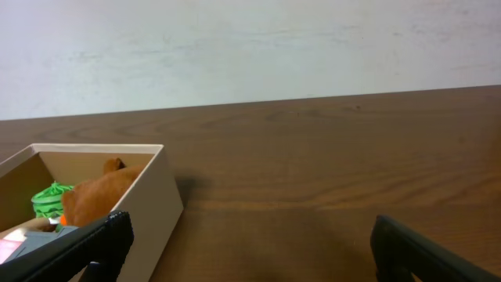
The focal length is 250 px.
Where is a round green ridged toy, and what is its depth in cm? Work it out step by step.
Pixel: (48, 206)
Edges: (52, 184), (52, 217)
Apparent span = 217 - 184 = 33 px
Physical span: about 4.2 cm
Distance from the camera = focal length * physical span / apparent span = 250 * 4.2 / 33 = 31.8 cm
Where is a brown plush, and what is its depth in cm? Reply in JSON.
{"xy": [89, 202], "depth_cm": 25.3}
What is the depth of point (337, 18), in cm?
51.2
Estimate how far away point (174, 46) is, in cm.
55.5
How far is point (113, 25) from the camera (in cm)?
53.9
